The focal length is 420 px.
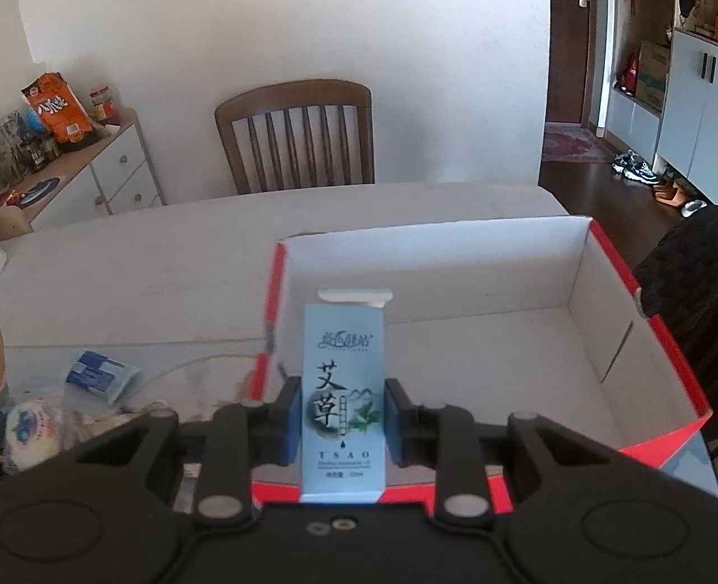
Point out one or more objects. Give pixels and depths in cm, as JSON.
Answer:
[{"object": "pale table", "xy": [142, 265], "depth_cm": 52.4}, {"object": "blue-and-white packet", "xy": [100, 375], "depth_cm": 36.4}]

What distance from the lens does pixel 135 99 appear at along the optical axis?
3.519 ft

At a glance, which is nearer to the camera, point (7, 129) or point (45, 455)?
point (45, 455)

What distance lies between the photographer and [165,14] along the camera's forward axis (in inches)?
35.62

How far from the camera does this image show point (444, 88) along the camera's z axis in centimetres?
110.8

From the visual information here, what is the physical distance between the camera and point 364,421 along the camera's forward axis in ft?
0.429

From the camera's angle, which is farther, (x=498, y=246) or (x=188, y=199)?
(x=188, y=199)

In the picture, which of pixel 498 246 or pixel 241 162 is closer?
pixel 498 246

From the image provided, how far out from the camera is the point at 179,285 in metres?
0.481

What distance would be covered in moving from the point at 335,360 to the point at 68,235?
73.1cm

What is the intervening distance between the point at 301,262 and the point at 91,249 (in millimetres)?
448

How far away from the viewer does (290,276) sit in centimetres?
33.9

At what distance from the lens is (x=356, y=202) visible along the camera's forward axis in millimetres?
583

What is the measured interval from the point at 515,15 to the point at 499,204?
814 millimetres

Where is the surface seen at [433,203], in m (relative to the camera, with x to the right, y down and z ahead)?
(0.104, -0.123, 0.564)

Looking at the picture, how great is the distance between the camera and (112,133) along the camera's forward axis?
1005 millimetres

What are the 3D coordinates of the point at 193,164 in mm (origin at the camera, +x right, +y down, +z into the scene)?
(-541, -418, 1249)

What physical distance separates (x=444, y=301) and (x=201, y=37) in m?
1.078
